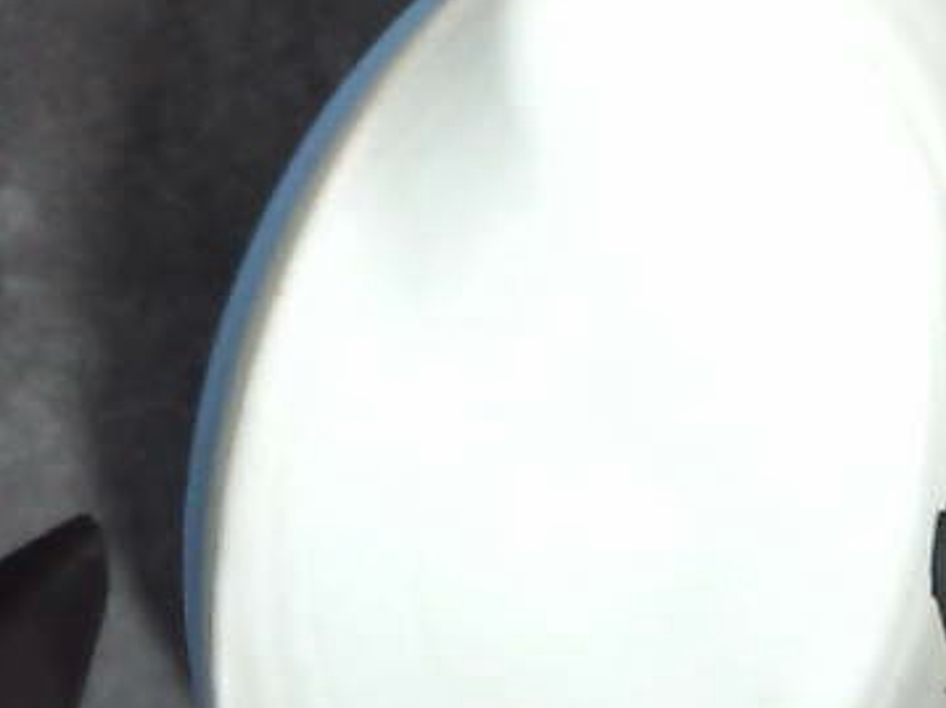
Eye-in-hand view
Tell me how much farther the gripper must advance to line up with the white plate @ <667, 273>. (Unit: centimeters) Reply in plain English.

About 9.7 cm along the axis.

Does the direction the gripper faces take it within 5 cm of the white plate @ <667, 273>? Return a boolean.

True

